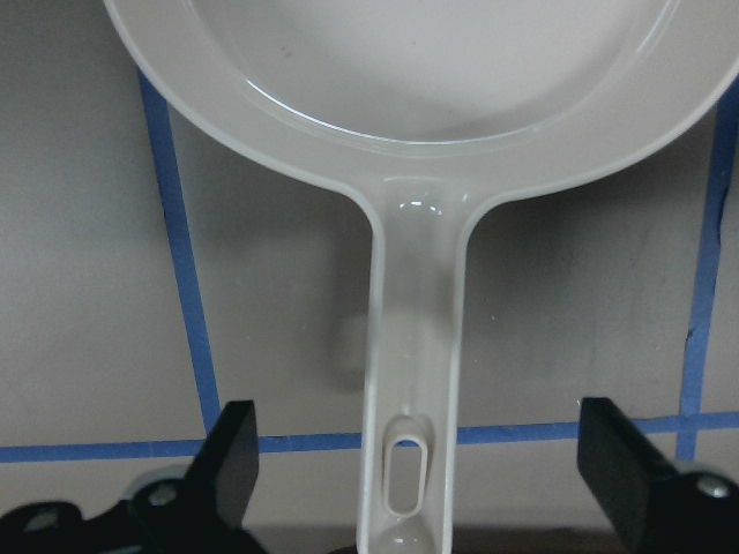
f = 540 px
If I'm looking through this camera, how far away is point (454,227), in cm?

17.5 centimeters.

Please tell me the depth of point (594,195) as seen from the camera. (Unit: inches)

9.2 inches.

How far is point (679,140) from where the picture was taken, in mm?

228 millimeters.

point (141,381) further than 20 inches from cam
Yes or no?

No.

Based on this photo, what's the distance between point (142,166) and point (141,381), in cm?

10.5 centimeters.

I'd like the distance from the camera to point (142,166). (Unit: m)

0.232 meters.

